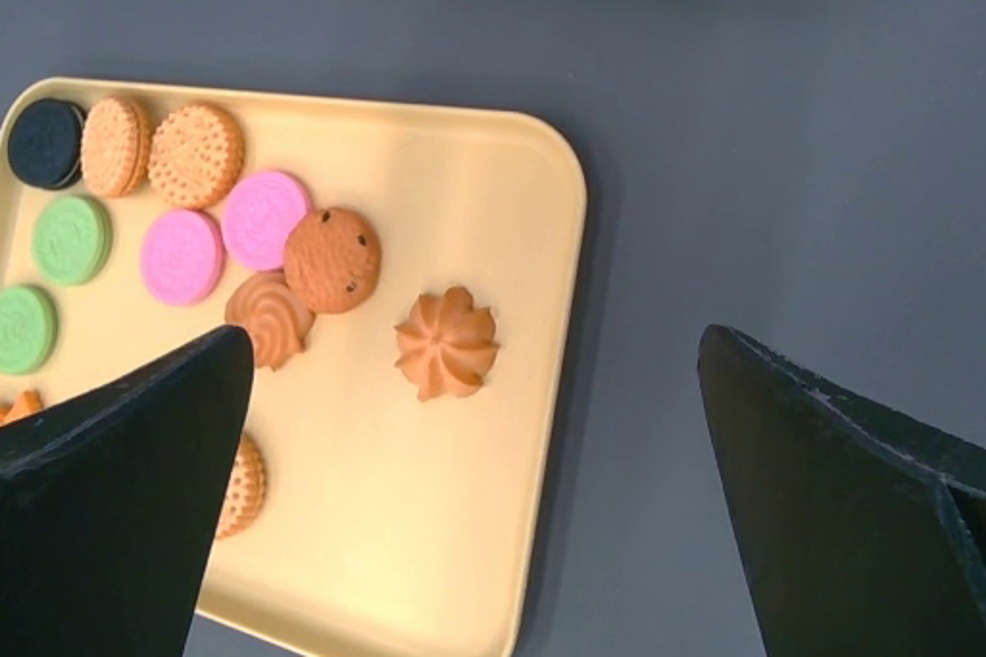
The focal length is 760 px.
As viewed by the camera, the gripper fingers sit, relative to the brown round cookie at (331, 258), on the right.
With respect to the yellow tray at (383, 559), the fingertips show up on the right side of the frame.
